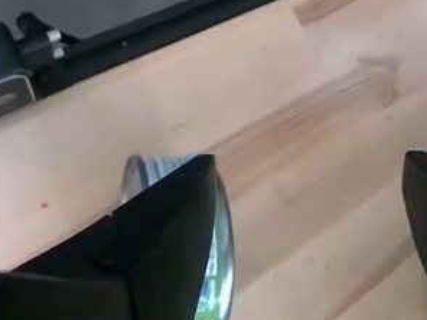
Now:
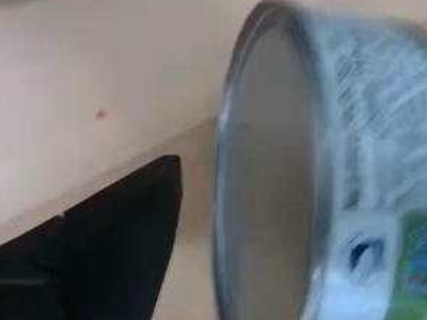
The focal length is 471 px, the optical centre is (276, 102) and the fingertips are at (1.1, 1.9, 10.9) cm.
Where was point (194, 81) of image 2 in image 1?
[102, 175]
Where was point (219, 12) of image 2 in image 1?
[118, 128]
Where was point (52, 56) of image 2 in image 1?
[8, 170]
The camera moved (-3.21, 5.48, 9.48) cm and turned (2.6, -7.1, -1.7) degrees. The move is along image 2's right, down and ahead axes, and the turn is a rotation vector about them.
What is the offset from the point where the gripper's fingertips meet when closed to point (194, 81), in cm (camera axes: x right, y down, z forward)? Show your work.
In image 1: (102, 175)
Lens distortion: small
Corrected for the turn = (102, 175) rotated by (-2.6, 7.1, 1.7) degrees = (162, 190)
Shift in y = 190 − 81 = 109 px
Pixels from centre = 190 − 102 = 88 px
Depth = (focal length × move down − pixels from centre × move ahead) ÷ shift = (471 × 5.48 − 88 × 9.48) ÷ 109 = (2581.08 − 834.24) ÷ 109 = 1746.84 ÷ 109 = 16.0 cm
Right of the camera = (x − centre x) × depth ÷ focal length = (194 − 276) × 16.0 ÷ 471 = -2.8 cm
Down from the camera = (y − centre y) × depth ÷ focal length = (81 − 102) × 16.0 ÷ 471 = -0.7 cm
Offset = (right, down, depth) − fingertips = (-2.8, -0.7, 16.0) − (1.1, 1.9, 10.9) = (-3.9, -2.6, 5.1) cm
Between the fingers? no
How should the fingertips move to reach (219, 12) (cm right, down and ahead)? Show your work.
In image 1: (118, 128)
Lens distortion: small
Corrected for the turn = (118, 128) rotated by (-2.6, 7.1, 1.7) degrees = (179, 145)
Shift in y = 145 − 12 = 133 px
Pixels from centre = 145 − 102 = 43 px
Depth = (focal length × move down − pixels from centre × move ahead) ÷ shift = (471 × 5.48 − 43 × 9.48) ÷ 133 = (2581.08 − 407.64) ÷ 133 = 2173.44 ÷ 133 = 16.3 cm
Right of the camera = (x − centre x) × depth ÷ focal length = (219 − 276) × 16.3 ÷ 471 = -2.0 cm
Down from the camera = (y − centre y) × depth ÷ focal length = (12 − 102) × 16.3 ÷ 471 = -3.1 cm
Offset = (right, down, depth) − fingertips = (-2.0, -3.1, 16.3) − (1.1, 1.9, 10.9) = (-3.1, -5.0, 5.4) cm
Between the fingers? no
